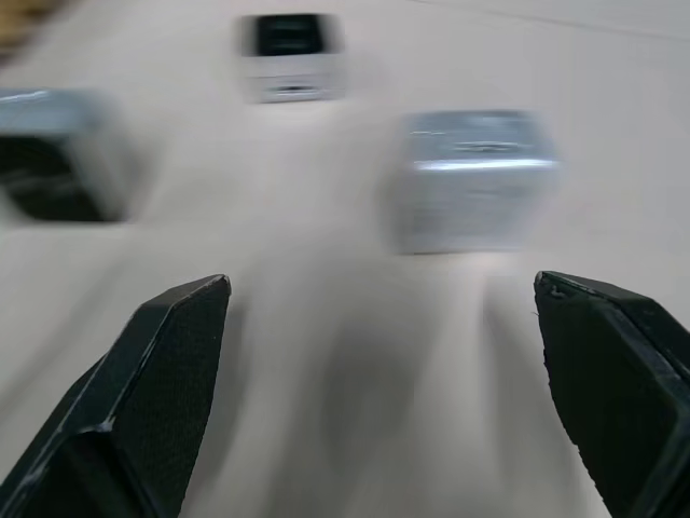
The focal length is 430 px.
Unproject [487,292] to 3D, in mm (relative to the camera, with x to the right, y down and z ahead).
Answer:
(44, 10, 127)

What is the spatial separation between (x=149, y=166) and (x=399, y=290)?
101 millimetres

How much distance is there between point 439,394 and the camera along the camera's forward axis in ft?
0.358

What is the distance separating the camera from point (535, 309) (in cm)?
12.3

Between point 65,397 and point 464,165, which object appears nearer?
point 65,397

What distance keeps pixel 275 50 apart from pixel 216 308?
12.9 cm

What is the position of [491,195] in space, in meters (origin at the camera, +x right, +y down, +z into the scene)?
(0.043, -0.018, 0.122)

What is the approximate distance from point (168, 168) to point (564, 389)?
0.141m

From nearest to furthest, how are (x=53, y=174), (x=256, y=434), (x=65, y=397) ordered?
(x=65, y=397) → (x=256, y=434) → (x=53, y=174)

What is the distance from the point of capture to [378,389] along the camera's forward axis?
11.0 centimetres

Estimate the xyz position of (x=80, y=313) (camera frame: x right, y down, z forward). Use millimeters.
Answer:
(-72, 15, 118)

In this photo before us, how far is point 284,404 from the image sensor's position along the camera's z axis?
0.107 meters

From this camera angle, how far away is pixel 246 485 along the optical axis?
3.73 inches

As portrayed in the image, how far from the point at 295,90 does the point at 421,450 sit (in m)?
0.151

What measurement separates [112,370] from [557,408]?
0.268ft

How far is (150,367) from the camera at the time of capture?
0.064 m

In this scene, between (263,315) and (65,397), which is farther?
(263,315)

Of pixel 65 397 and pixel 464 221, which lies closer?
pixel 65 397

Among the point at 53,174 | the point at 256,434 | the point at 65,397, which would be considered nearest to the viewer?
the point at 65,397

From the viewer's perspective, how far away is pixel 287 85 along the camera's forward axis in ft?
0.604

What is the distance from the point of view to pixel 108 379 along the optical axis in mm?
61

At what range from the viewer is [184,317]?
0.247ft
